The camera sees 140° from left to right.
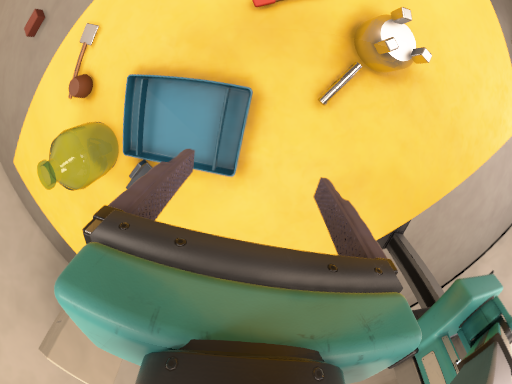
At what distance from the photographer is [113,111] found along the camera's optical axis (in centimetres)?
32.3

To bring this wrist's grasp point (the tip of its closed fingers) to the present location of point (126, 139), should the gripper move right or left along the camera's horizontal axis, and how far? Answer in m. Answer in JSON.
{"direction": "left", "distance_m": 0.242}

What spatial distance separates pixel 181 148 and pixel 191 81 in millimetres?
120

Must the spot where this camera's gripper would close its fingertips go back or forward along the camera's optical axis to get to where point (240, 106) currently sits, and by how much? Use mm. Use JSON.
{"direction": "forward", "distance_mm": 112}

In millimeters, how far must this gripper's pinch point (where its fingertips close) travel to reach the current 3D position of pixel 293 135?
168

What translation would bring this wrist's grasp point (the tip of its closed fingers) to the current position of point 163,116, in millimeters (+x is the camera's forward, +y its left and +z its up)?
(120, 163, 114)

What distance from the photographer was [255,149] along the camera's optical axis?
356 mm

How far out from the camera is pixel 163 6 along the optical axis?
23.7 cm

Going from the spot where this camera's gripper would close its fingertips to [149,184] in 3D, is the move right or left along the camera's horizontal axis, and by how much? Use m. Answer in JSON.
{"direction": "left", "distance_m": 0.067}

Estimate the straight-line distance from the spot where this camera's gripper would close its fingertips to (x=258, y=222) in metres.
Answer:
0.230

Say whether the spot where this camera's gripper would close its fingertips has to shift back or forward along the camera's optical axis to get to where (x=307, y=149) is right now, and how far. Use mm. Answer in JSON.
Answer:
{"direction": "forward", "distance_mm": 145}

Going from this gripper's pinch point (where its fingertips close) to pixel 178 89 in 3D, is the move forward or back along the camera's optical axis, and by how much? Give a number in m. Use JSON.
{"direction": "forward", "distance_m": 0.099}

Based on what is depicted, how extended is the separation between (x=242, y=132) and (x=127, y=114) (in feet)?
0.707

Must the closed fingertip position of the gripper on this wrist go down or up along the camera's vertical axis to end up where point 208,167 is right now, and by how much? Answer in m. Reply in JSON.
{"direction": "up", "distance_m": 0.025}

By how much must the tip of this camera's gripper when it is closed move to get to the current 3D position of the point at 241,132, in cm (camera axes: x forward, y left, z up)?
(13.1, 2.5, 8.1)

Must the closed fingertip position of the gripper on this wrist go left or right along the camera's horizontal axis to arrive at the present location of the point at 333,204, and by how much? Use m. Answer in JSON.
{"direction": "right", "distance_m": 0.063}

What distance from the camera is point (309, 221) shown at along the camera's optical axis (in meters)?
0.419

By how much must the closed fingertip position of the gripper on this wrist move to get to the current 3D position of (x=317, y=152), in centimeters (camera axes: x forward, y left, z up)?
(14.6, -10.8, 5.1)

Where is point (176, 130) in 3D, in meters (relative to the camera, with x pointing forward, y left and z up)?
(0.339, 0.139, 0.108)
